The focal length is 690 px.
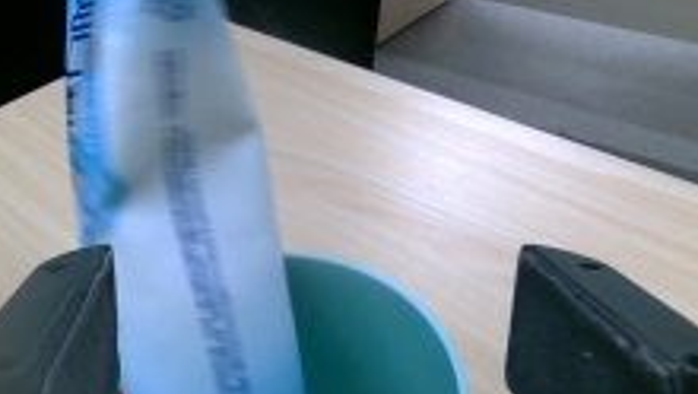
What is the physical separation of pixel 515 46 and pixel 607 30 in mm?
229

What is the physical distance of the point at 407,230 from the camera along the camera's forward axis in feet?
1.10

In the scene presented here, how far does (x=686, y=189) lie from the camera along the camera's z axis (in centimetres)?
34.9

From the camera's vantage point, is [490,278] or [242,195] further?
[490,278]

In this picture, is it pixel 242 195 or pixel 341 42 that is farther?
pixel 341 42

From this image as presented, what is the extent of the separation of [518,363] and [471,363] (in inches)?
6.89

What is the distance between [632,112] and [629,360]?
159.8 centimetres

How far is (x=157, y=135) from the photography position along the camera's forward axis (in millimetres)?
140

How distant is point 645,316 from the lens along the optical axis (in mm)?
81

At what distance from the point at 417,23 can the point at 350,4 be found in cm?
50.5

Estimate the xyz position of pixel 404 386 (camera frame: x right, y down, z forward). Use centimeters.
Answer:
(1.4, 4.7, 17.3)

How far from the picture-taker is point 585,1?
4.626ft

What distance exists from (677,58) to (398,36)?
655 mm

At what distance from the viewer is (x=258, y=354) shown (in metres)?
0.15

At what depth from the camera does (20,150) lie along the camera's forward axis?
0.40 meters

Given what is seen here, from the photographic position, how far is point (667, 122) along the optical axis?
1.52 meters

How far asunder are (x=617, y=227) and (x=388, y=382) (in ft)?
0.62

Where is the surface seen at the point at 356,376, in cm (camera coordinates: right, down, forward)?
(0.2, 4.8, 18.5)

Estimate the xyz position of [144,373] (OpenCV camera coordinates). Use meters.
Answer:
(-0.044, 0.038, 0.142)

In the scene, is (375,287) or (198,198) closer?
(198,198)

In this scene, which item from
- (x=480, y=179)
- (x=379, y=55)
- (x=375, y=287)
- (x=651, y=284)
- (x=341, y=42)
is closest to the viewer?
(x=375, y=287)

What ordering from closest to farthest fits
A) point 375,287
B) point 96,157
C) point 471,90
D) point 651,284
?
point 96,157 → point 375,287 → point 651,284 → point 471,90

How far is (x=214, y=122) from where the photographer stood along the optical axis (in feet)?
0.47
